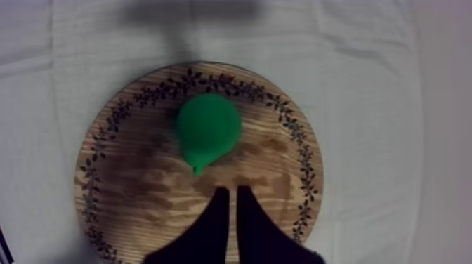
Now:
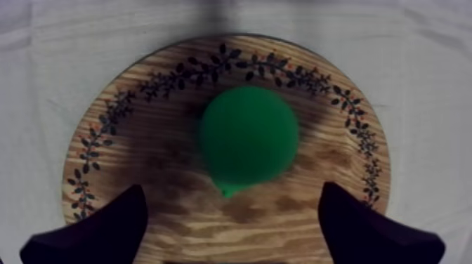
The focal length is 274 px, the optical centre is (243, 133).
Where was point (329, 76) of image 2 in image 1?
[263, 86]
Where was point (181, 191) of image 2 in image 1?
[164, 173]
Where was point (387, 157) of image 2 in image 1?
[315, 143]
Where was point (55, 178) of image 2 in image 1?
[68, 168]
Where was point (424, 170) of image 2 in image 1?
[353, 156]
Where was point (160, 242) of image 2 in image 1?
[149, 216]
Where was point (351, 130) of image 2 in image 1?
[283, 124]
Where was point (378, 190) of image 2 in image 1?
[312, 169]
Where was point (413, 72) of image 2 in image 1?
[332, 80]
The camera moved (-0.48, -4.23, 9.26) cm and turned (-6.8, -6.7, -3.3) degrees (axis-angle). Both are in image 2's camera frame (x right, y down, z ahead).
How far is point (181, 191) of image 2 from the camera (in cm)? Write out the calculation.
Same point in image 1: (164, 173)
Lens distortion: small
With the camera's turn undone = (164, 173) rotated by (6.8, 6.7, 3.3) degrees = (197, 136)
Disparity in y = 136 - 191 = -55 px
Pixels from centre = 136 - 133 = 3 px
Depth = (focal length * move down - pixels from centre * move ahead) / disparity = (274 * (-4.23) - 3 * 9.26) / (-55) = (-1159.02 - 27.78) / (-55) = -1186.8 / (-55) = 21.6 cm
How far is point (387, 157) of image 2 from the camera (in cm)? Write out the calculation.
Same point in image 1: (315, 143)
Lens distortion: too large to triangulate
Depth by eye: about 23.0 cm
